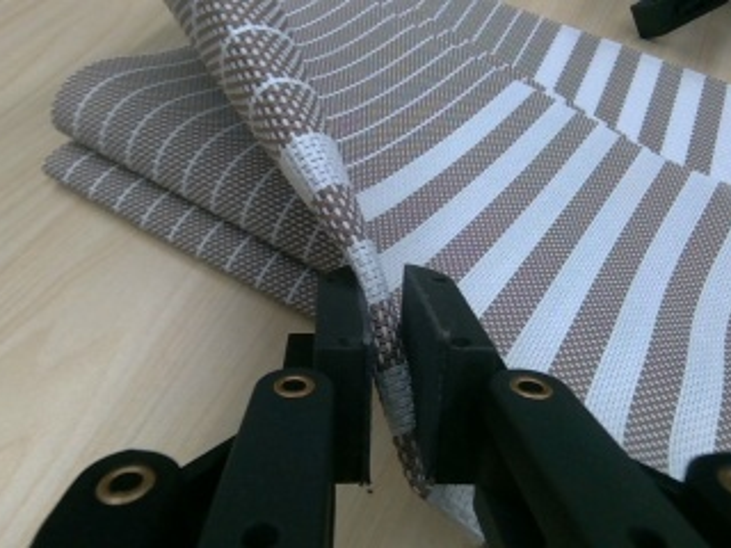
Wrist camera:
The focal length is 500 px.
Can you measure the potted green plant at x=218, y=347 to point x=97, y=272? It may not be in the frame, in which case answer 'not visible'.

not visible

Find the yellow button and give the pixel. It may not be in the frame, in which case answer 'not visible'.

not visible

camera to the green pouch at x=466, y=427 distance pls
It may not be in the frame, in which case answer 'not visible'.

not visible

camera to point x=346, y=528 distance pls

5.7 inches.

